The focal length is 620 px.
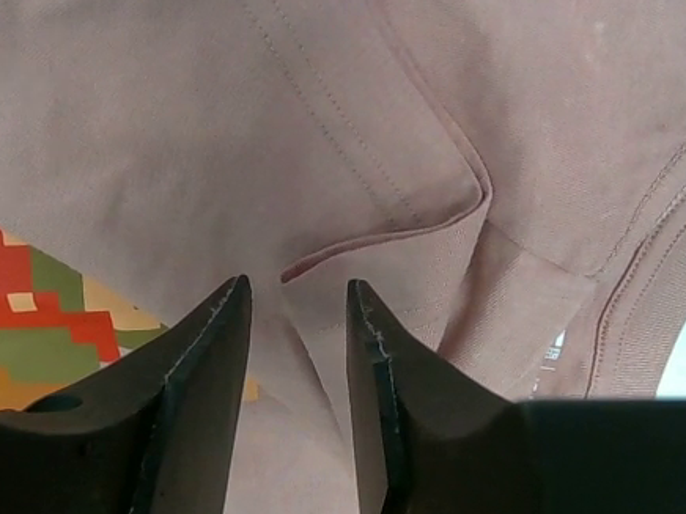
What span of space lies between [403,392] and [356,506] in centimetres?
15.3

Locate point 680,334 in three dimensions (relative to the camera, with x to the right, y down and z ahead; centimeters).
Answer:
(10.9, 2.5, 20.3)

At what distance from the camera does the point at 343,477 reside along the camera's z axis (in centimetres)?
21.5

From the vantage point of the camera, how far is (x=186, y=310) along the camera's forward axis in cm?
16.8

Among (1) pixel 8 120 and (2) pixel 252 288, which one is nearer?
(1) pixel 8 120

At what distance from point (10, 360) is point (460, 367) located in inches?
5.32

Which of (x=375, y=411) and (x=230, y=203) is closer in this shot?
(x=375, y=411)

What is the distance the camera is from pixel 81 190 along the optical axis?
0.15m

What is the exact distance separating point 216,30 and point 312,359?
0.09 meters

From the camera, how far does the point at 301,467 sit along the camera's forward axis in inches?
8.34

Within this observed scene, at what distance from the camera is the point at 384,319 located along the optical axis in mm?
117

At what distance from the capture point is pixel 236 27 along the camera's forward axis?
138mm

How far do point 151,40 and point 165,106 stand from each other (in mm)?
15

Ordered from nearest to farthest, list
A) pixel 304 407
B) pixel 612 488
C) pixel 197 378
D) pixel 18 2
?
pixel 612 488 < pixel 197 378 < pixel 18 2 < pixel 304 407

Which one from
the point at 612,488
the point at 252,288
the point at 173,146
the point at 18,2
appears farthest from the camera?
the point at 252,288

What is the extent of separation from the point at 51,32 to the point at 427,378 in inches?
4.30

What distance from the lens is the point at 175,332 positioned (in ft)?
0.35

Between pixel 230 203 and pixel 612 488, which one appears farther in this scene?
pixel 230 203

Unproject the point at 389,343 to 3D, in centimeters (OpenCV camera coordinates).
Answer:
(0.8, 1.4, 10.4)

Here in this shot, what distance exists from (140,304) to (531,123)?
112 mm

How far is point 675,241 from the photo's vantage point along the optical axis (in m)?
0.19

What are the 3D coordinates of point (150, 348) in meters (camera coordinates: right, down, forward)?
(-0.031, 0.015, 0.099)

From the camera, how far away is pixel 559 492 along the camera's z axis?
35mm
